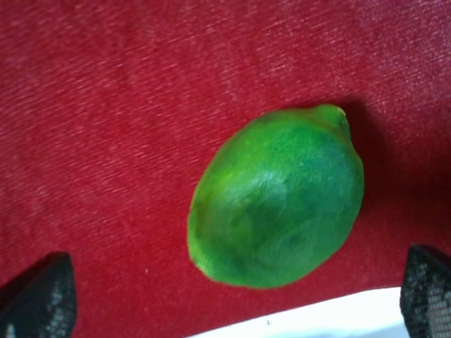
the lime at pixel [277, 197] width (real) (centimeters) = 6.9
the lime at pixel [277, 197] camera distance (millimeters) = 151
